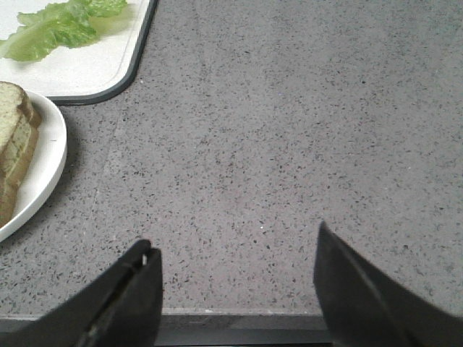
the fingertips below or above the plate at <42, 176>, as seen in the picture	Below.
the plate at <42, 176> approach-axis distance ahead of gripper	171 millimetres.
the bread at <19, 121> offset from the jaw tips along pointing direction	185 millimetres.
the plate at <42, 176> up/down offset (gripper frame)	Down by 41 millimetres.
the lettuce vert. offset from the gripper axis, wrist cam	Up by 77 millimetres.
